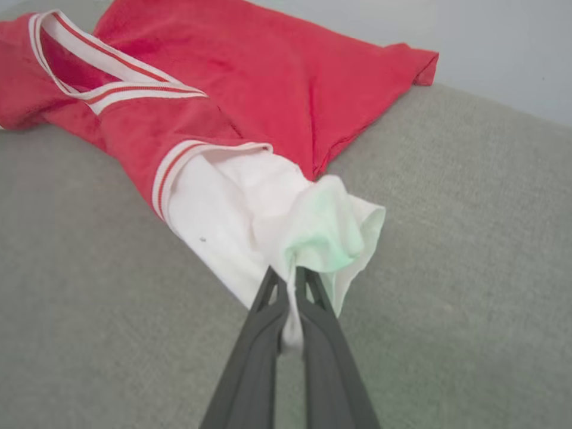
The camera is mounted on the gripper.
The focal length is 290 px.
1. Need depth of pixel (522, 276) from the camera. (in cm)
18.7
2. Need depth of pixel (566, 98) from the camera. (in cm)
36.0
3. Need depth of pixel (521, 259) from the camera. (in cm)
19.3
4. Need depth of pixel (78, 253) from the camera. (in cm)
21.4
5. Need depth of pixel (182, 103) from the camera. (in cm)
21.3
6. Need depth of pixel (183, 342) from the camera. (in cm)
18.0
